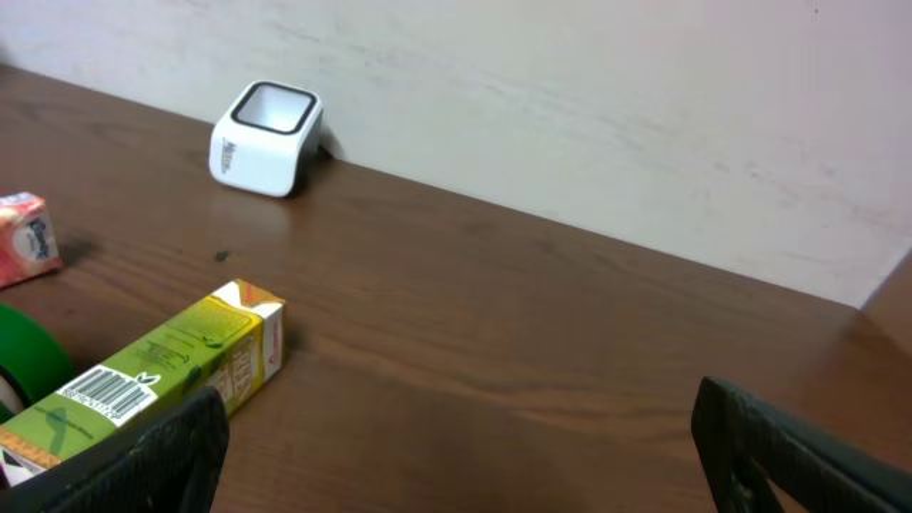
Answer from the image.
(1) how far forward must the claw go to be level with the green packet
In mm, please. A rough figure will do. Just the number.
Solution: 118
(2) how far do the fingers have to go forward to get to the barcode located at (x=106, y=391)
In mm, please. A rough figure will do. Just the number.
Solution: 81
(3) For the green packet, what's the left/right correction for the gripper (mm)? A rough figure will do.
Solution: 120 left
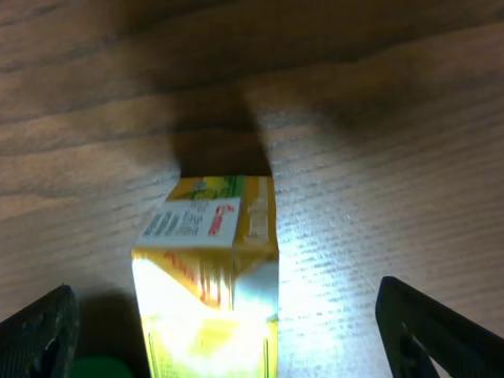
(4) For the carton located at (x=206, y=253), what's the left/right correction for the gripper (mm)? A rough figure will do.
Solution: 3 left
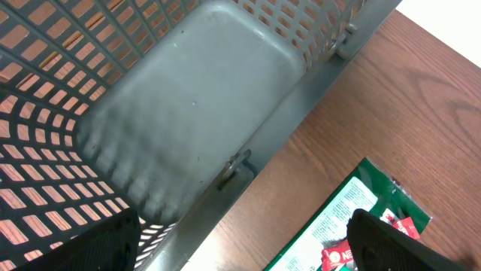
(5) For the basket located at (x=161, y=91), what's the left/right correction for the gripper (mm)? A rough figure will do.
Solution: 141 left
